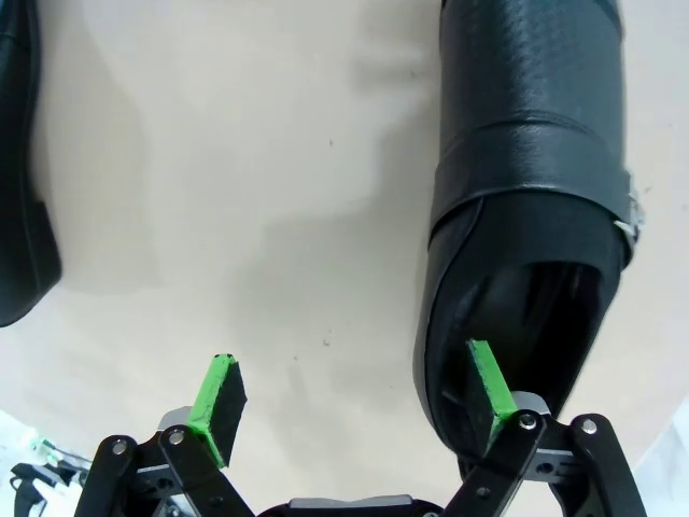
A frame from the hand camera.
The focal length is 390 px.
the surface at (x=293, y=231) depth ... 0.220 meters
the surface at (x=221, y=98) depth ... 0.202 meters
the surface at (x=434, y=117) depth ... 0.175 meters
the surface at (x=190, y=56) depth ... 0.197 meters
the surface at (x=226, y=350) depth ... 0.273 meters
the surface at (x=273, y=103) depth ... 0.195 meters
